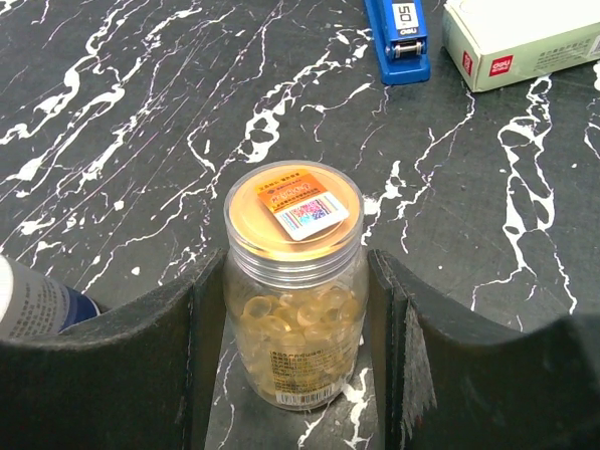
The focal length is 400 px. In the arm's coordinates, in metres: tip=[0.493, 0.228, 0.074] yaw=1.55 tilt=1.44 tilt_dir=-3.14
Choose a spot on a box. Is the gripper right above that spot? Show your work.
Box: at (548, 22)
Spot straight below the gripper: (300, 257)
Offset right in the picture ~ 0.140 m
Offset up in the picture ~ 0.148 m
Picture right, in the arm's axes = (cos(yaw), sin(yaw)) = (cos(1.55), sin(1.55)) = (0.021, 1.000)
Picture up, in the arm's axes = (-sin(yaw), cos(yaw)) = (-1.000, 0.021)
Move = offset right * picture right + offset up * picture up = 0.140 * (0.021, 1.000) + 0.148 * (-1.000, 0.021) = (-0.145, 0.143) m
Goal = tip + move = (0.493, 0.228) + (-0.145, 0.143) = (0.348, 0.371) m
Length of the move = sqrt((-0.145)**2 + 0.143**2) = 0.204 m
Lined up (within 0.02 m)? 0.204 >= 0.02, so no
